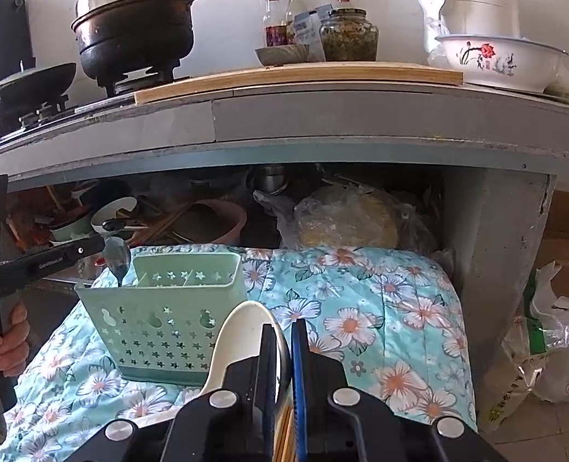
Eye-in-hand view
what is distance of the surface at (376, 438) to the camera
It's roughly 6.1 centimeters from the lens.

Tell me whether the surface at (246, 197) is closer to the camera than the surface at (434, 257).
no

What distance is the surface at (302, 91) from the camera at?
It's roughly 38.2 centimeters from the lens.

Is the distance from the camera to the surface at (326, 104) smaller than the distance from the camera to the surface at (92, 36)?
yes

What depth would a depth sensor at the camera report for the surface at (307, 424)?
I'd estimate 7.2 centimeters.

